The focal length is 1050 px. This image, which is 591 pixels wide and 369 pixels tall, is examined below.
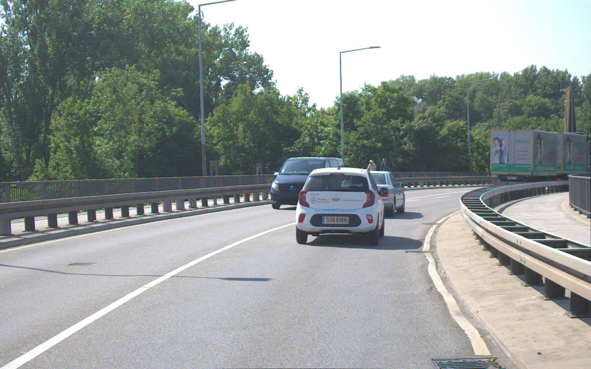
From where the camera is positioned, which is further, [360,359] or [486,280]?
[486,280]

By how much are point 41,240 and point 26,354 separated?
39.0 feet

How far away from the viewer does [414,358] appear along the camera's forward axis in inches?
330

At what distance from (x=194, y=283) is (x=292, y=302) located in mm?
2095

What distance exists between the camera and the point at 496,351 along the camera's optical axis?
8553 millimetres

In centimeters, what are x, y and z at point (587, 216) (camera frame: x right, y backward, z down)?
(727, -2613, 89)

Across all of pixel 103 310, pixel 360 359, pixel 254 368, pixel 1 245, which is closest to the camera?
pixel 254 368

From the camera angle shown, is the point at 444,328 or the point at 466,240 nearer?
the point at 444,328

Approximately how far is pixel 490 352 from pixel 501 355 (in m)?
0.13

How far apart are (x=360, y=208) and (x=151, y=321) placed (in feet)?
32.5

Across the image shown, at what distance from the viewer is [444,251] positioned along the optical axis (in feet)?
61.6

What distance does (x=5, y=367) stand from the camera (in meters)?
7.83

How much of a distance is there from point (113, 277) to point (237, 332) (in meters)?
4.79

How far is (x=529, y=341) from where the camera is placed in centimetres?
872

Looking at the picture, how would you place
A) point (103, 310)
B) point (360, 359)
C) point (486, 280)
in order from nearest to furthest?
1. point (360, 359)
2. point (103, 310)
3. point (486, 280)

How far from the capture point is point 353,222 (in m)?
19.6

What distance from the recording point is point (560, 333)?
886cm

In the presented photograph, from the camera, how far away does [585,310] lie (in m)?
9.40

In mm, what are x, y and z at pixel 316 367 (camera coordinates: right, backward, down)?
(174, -7875, 1388)

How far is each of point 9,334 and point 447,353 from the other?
12.7 feet

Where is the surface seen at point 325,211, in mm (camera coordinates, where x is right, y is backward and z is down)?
(604, -19656, 573)

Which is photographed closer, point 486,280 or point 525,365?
point 525,365

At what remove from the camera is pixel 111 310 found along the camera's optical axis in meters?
10.9
